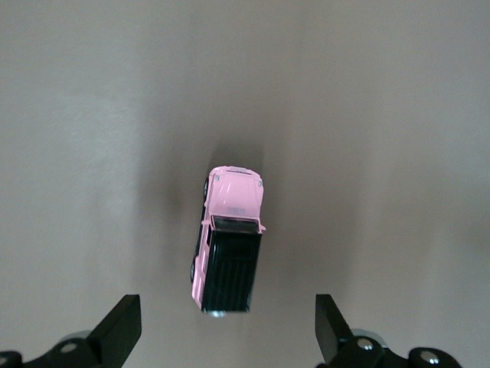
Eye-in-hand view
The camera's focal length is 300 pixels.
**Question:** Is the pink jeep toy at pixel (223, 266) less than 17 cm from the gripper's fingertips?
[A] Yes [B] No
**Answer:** A

